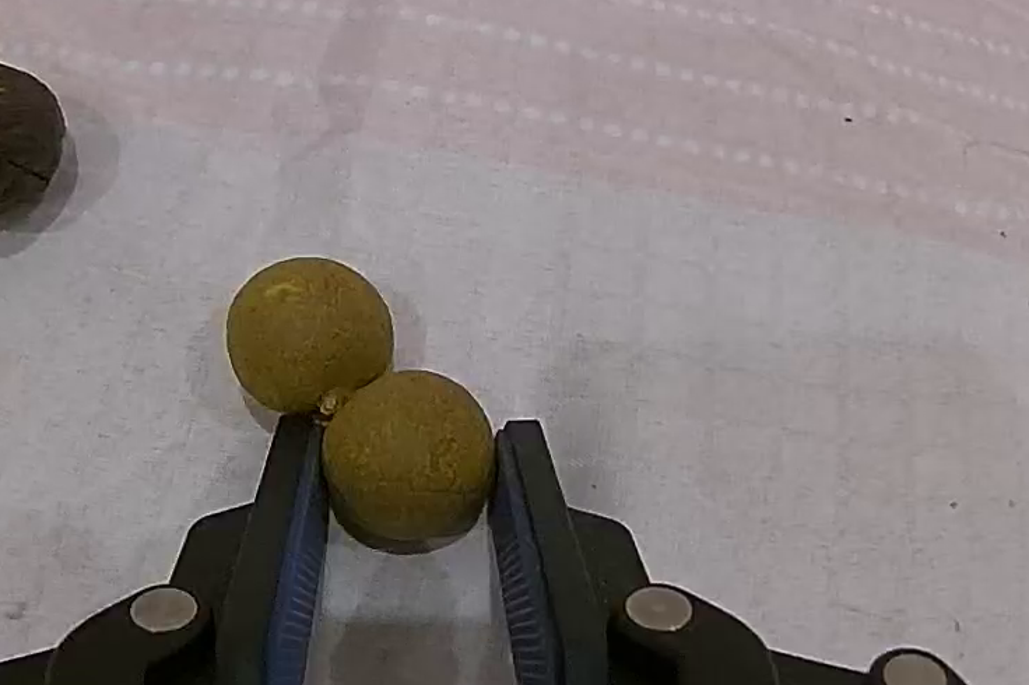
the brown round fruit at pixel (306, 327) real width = 0.024 metres
